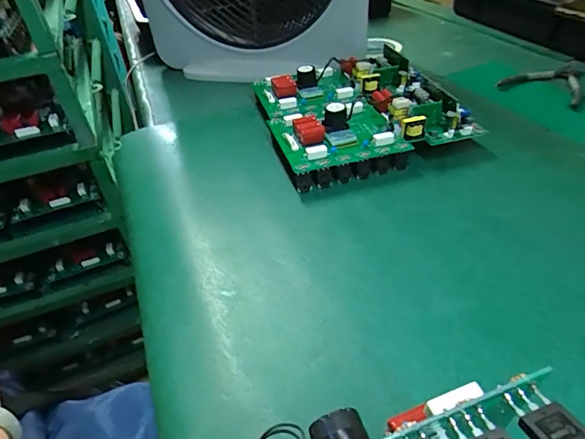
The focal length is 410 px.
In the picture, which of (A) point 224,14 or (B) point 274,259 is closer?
(B) point 274,259

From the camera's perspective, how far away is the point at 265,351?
0.31 m

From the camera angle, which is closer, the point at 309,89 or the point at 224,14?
the point at 309,89

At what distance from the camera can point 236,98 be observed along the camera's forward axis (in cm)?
65.3

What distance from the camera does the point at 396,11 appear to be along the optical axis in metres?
0.93

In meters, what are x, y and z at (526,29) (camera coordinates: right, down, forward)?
(0.420, -0.342, 0.744)

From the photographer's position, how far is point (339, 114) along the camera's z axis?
0.46 metres

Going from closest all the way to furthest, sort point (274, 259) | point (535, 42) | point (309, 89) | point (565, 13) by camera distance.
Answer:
1. point (274, 259)
2. point (309, 89)
3. point (565, 13)
4. point (535, 42)

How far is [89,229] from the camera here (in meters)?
0.61

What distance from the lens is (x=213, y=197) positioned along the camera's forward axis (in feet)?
1.54

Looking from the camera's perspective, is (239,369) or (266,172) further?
(266,172)

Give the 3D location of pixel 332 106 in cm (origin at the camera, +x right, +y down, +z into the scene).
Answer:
(4.5, -12.6, 46.4)

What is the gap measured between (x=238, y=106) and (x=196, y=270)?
1.087 feet

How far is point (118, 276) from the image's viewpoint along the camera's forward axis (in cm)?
69.0

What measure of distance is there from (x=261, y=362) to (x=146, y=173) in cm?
31.1

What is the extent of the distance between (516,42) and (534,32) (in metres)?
0.04

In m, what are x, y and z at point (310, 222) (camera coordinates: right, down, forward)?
(0.018, 0.003, 0.413)

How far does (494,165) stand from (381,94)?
0.15 m

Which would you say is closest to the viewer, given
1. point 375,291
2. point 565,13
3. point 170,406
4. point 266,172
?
point 170,406

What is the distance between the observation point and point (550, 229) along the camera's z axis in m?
0.39

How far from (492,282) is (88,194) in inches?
22.23

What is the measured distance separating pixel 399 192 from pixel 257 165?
17.2cm

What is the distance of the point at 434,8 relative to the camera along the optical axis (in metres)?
0.90
